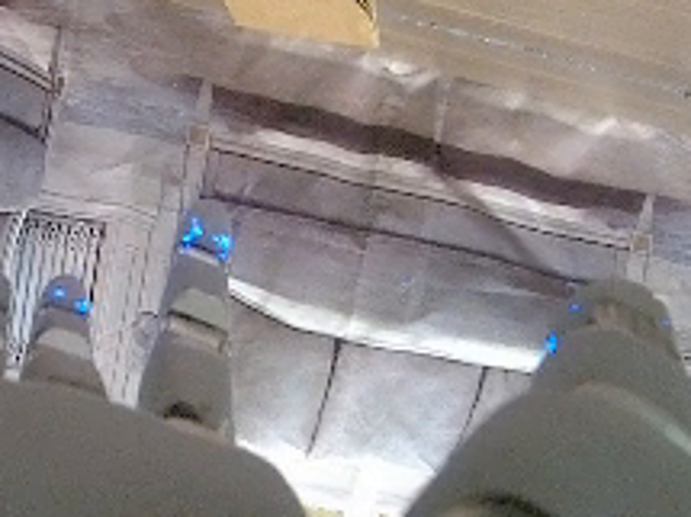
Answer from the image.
**What is the distance between the camera and the surface at (30, 24)?**
It's roughly 75.4 centimetres from the lens.

**How far off is the surface at (419, 261) from whoever took this picture?**
That's 88.9 centimetres.

**Tell me the distance from the viewpoint to the surface at (284, 435).**
The camera is 87.0 centimetres from the surface at (284, 435).

**Estimate how far from the lens the surface at (621, 110) is.**
Close to 89.9 centimetres.

**What distance separates the surface at (609, 152) from the camera?**
The surface at (609, 152) sits about 99.3 centimetres away.

**Next, the distance between the surface at (621, 110) and the surface at (567, 175).**
My estimate is 10.2 centimetres.

